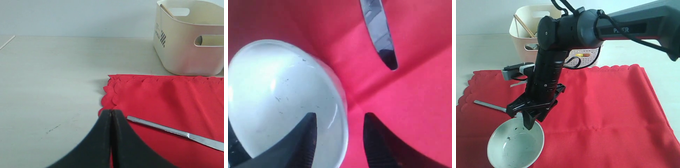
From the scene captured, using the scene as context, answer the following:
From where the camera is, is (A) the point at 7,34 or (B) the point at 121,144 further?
(A) the point at 7,34

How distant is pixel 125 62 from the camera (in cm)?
50.6

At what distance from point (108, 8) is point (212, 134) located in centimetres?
48.9

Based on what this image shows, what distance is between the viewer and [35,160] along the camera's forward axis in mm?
269

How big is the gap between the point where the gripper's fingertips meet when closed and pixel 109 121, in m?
0.024

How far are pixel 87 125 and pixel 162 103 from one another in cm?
16.1

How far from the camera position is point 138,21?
631 mm

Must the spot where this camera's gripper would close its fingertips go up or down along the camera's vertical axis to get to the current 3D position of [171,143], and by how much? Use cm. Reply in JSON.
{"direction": "down", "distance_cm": 8.0}

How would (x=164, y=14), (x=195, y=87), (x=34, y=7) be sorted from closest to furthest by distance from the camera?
(x=195, y=87) < (x=164, y=14) < (x=34, y=7)

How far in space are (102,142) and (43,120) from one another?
0.949 feet

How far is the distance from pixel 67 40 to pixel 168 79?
395mm

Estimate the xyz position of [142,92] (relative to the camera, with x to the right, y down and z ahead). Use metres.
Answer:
(0.071, 0.037, 0.384)

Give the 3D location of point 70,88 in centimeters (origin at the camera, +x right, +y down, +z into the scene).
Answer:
(-9.7, 3.0, 40.8)

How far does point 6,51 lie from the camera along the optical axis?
1.841 ft

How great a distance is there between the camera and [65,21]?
63.2cm

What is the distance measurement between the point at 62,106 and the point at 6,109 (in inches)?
4.42

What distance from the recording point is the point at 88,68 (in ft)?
1.577

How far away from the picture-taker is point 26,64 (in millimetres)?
496

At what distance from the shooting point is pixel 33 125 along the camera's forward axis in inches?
12.66

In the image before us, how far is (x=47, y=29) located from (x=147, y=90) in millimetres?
465

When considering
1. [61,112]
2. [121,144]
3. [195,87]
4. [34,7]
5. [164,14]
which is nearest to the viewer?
[121,144]

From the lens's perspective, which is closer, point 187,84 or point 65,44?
point 187,84

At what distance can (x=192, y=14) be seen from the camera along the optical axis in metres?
0.570

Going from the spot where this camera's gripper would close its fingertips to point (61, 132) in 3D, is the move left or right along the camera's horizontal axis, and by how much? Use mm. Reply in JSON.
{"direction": "left", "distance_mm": 91}

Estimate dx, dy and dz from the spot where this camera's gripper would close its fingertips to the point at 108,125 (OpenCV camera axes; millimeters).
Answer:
(-3, -5, -28)

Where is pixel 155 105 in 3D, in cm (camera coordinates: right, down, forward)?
(9.1, 6.1, 35.7)

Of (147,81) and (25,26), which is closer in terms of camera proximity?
(147,81)
